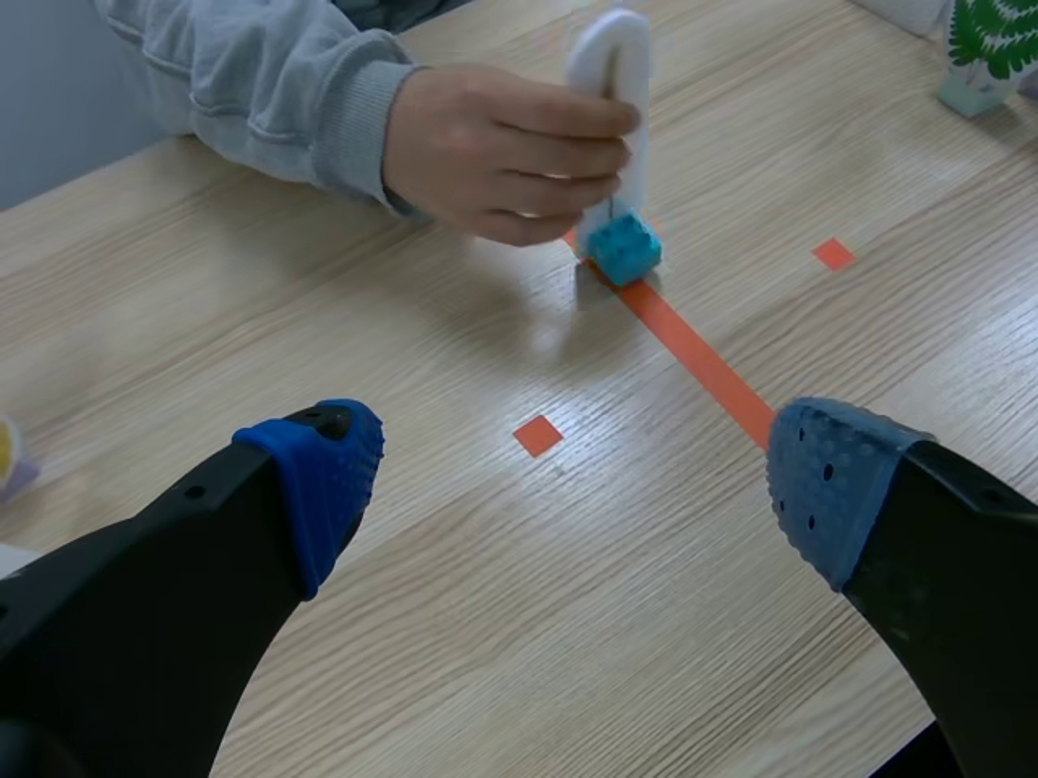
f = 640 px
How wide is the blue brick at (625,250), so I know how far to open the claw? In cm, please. 3.6 centimetres.
